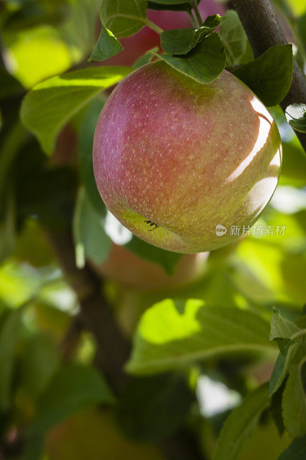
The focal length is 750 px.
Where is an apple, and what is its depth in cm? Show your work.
Pixel: (186, 157)
Edges: (103, 107), (263, 207)
Span in pixels = √((263 - 103)² + (207 - 107)²) = 189 px
Physical span ≈ 7.1 cm
Distance = focal length · physical span / span in pixels = 750 · 7.1 / 189 = 28.2 cm
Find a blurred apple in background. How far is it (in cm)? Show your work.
Pixel: (149, 271)
Edges: (90, 264), (203, 272)
Span in pixels = √((203 - 90)² + (272 - 264)²) = 113 px
Physical span ≈ 7.2 cm
Distance = focal length · physical span / span in pixels = 750 · 7.2 / 113 = 47.8 cm
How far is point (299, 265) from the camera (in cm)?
52.5
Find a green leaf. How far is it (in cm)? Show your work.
Pixel: (193, 334)
Edges: (134, 344), (267, 324)
Span in pixels = √((267 - 134)² + (344 - 324)²) = 134 px
Physical span ≈ 6.4 cm
Distance = focal length · physical span / span in pixels = 750 · 6.4 / 134 = 35.8 cm
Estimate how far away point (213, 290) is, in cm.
52.3
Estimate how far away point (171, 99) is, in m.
0.283
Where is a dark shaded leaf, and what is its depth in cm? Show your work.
Pixel: (69, 396)
Edges: (28, 427), (100, 374)
Span in pixels = √((100 - 28)² + (427 - 374)²) = 89 px
Physical span ≈ 5.3 cm
Distance = focal length · physical span / span in pixels = 750 · 5.3 / 89 = 44.7 cm
